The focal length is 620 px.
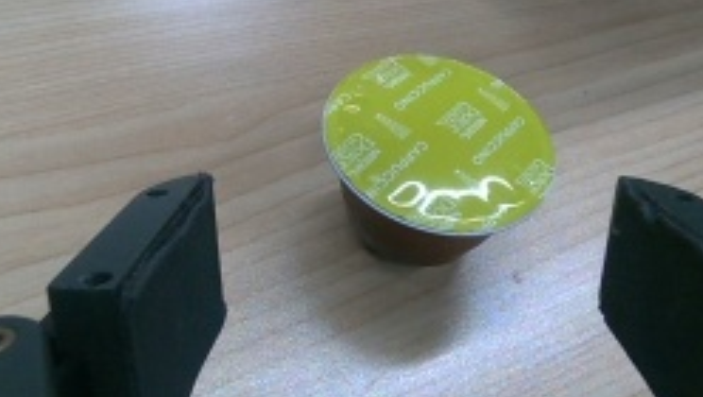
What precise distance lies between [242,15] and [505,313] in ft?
0.430

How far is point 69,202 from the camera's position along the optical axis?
0.159 metres

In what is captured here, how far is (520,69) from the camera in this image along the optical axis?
21.4cm

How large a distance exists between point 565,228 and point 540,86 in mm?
59

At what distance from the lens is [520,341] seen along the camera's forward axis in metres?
0.151

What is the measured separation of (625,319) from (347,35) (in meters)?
0.144

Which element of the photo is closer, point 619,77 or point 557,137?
point 557,137

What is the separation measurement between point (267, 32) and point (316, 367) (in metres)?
0.117

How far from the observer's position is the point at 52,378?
0.216 feet

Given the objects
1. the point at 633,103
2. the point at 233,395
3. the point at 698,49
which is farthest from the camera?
the point at 698,49

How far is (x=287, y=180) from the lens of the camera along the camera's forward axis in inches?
6.77

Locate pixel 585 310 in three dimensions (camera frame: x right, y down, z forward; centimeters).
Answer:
(6.2, 3.0, 15.9)

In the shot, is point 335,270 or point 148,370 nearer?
point 148,370

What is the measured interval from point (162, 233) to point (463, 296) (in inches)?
3.66

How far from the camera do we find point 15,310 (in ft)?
0.460

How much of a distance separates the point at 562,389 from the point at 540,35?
13.6cm

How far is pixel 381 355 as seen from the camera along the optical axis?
0.144 metres

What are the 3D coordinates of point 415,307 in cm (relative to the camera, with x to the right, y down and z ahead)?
(1.6, 2.7, 15.3)

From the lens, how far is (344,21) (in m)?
0.217

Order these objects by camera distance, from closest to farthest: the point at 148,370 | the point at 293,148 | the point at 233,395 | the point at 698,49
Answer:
the point at 148,370 < the point at 233,395 < the point at 293,148 < the point at 698,49

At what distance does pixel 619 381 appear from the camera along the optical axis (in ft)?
0.485

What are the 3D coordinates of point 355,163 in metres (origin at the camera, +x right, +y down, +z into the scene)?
(0.001, -0.007, 0.132)
